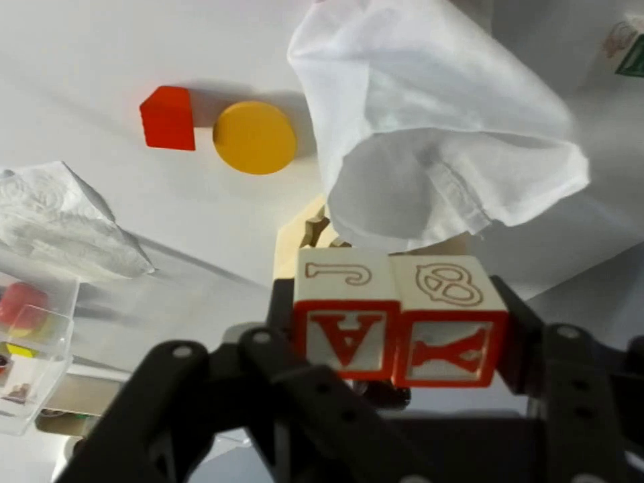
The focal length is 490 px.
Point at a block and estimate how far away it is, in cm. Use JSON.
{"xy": [453, 319], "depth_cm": 13.9}
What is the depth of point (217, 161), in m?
0.458
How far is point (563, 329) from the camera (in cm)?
12.3
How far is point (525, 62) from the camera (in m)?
0.372
